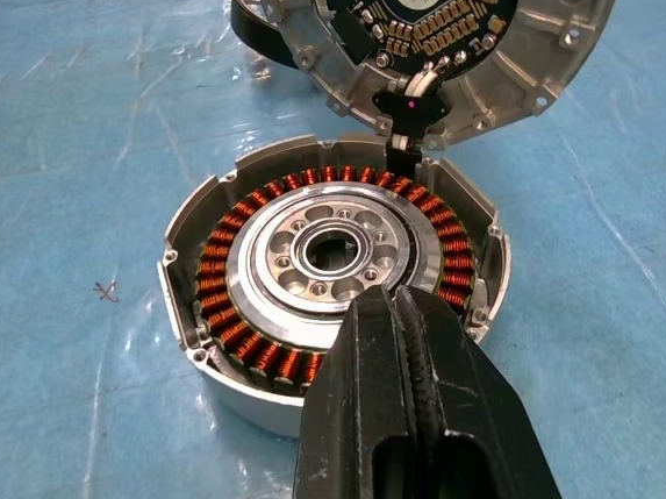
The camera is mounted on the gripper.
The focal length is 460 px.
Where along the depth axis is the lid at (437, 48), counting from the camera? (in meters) Depth: 0.126 m.
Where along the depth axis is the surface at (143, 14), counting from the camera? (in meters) Depth: 0.312 m.
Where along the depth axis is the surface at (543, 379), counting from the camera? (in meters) Depth: 0.130 m.
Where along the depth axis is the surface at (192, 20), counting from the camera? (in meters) Depth: 0.300 m.
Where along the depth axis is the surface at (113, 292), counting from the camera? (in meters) Depth: 0.161 m.
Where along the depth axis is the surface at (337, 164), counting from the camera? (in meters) Depth: 0.159 m.
